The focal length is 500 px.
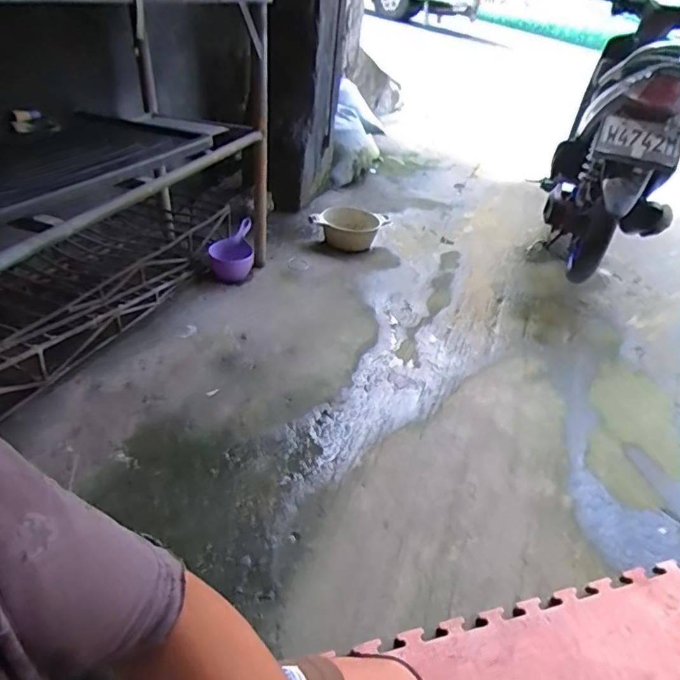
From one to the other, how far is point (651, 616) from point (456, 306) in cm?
113.7

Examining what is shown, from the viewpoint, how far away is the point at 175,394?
1336 millimetres

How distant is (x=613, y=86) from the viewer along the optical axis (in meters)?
1.697

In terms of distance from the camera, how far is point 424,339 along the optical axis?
162.7 centimetres

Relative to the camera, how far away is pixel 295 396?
1340 mm

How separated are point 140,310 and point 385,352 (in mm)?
760

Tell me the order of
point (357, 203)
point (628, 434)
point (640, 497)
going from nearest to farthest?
point (640, 497), point (628, 434), point (357, 203)

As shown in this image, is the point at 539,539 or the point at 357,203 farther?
the point at 357,203

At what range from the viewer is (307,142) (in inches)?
89.42

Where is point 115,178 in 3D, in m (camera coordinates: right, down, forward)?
(-0.490, -0.352, 1.085)

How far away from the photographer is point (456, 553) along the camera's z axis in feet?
3.331

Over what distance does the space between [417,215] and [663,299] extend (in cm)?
114.7

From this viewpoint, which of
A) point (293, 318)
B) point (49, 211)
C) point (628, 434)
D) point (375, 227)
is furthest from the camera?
point (375, 227)

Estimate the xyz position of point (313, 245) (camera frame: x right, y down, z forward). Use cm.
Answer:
(-11.6, -41.4, 217.3)

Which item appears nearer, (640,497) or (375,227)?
(640,497)

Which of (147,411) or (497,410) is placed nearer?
(147,411)

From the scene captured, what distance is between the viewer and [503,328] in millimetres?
1726

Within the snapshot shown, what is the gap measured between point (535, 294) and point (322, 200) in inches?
50.74

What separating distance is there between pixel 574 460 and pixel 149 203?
1.693 meters

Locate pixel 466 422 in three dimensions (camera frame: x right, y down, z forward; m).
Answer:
(0.334, 0.220, 1.313)

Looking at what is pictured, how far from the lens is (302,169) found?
238.6 cm

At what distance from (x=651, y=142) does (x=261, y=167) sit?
1.308 m

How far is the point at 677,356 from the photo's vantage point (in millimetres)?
1717
